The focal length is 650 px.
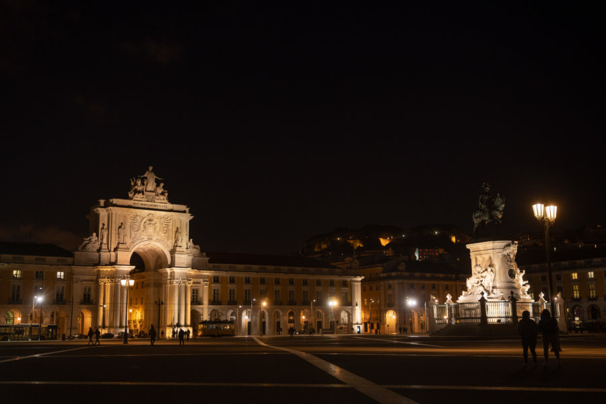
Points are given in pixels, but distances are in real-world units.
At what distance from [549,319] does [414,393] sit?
27.6 feet

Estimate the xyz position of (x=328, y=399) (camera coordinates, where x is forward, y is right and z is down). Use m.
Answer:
(12.76, 0.50, 3.88)

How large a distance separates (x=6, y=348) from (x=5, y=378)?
86.5 ft

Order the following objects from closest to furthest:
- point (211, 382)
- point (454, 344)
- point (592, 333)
point (211, 382) < point (454, 344) < point (592, 333)

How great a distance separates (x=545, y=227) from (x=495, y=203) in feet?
69.9

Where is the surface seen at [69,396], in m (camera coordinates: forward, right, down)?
(13.67, -4.92, 4.08)

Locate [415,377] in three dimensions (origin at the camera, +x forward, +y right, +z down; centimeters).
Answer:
(1655, 285, 446)

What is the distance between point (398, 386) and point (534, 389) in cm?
290

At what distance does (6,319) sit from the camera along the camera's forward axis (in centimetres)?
7938

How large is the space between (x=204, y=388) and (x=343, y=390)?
126 inches

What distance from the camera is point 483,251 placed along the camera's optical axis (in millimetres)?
45781

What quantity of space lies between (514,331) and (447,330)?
16.2 feet

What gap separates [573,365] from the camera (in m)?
19.4

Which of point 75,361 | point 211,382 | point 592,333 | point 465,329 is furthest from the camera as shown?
point 592,333

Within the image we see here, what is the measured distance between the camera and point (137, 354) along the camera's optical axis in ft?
103

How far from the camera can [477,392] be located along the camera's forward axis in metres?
13.5

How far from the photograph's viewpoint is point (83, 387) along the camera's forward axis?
1531cm

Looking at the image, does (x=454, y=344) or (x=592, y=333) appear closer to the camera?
(x=454, y=344)

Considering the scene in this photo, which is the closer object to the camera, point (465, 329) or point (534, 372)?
point (534, 372)

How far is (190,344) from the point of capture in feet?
162

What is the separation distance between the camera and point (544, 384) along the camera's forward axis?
14.6 m

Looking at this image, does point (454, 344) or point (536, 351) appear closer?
point (536, 351)

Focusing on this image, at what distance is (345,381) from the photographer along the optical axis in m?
15.9
